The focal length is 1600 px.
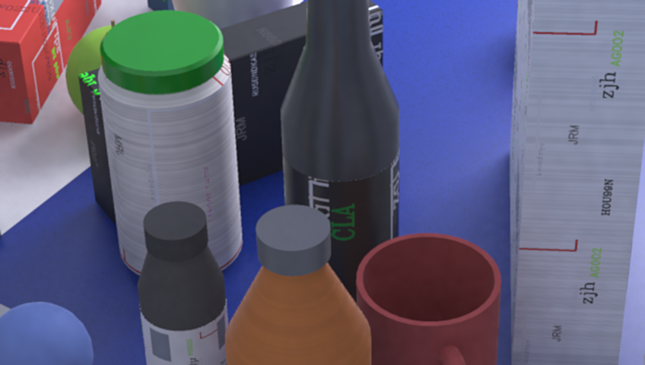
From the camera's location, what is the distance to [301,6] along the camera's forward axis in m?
0.98

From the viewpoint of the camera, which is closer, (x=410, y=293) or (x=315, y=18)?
(x=315, y=18)

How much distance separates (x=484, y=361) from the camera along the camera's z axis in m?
0.77

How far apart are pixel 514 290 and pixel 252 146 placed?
8.26 inches

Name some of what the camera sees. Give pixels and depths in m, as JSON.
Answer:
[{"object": "bottle", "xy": [181, 290], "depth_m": 0.762}]

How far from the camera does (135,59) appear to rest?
84.0 centimetres

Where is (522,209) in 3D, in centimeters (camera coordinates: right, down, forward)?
(9.8, 1.3, 78.9)

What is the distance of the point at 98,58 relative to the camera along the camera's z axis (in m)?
1.01

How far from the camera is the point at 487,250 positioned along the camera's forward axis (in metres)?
0.94

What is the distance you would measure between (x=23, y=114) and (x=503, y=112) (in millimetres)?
314

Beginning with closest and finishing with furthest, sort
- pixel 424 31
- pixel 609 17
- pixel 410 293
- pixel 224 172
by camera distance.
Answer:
1. pixel 609 17
2. pixel 410 293
3. pixel 224 172
4. pixel 424 31

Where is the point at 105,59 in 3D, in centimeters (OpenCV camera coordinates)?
(-11.4, -6.5, 84.4)

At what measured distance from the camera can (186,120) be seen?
846mm

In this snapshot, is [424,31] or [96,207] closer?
[96,207]

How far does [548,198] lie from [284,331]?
19.0 centimetres

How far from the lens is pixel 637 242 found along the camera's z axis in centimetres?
93.9

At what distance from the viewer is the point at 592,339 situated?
83.6 cm

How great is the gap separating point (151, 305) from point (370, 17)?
0.28m
